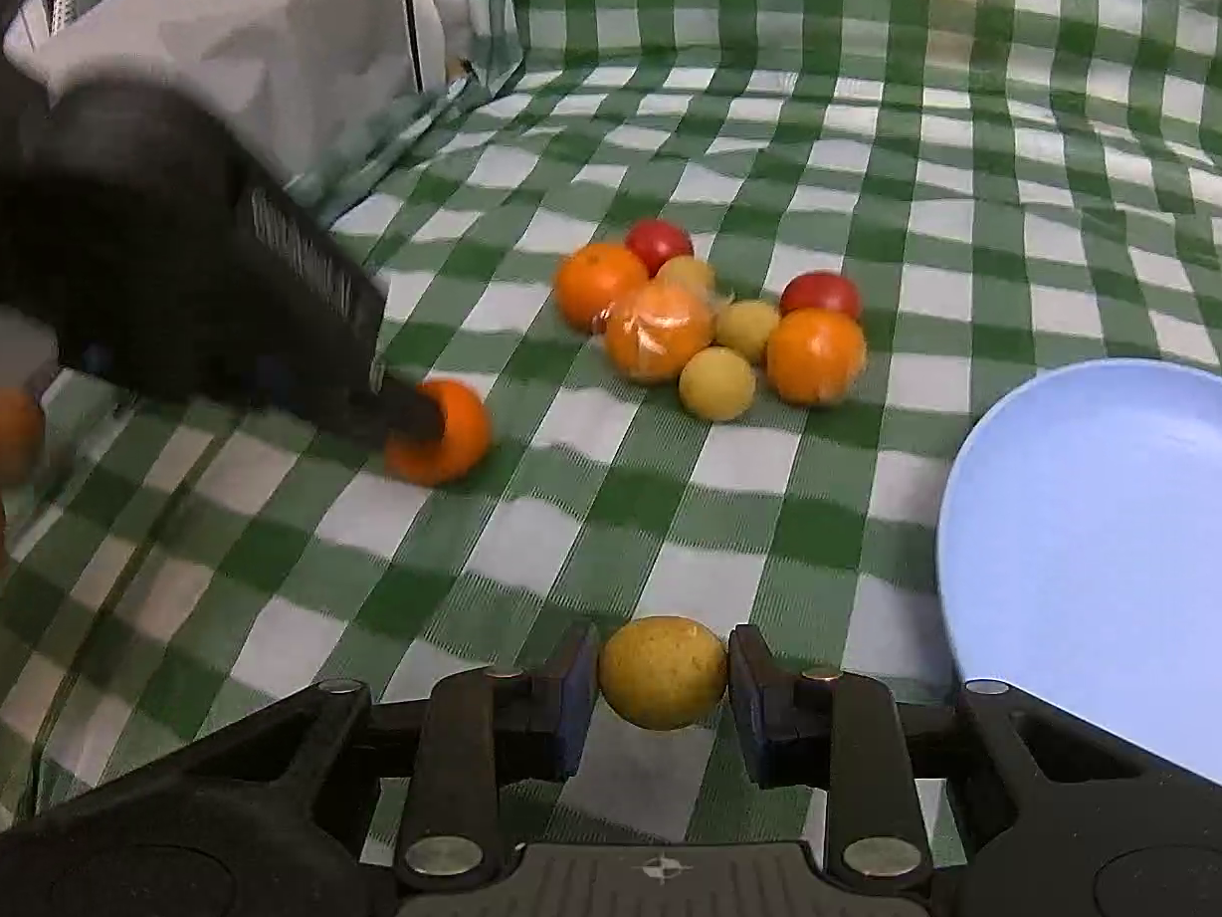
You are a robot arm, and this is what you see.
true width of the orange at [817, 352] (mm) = 37
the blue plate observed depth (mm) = 209
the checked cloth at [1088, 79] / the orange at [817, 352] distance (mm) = 383
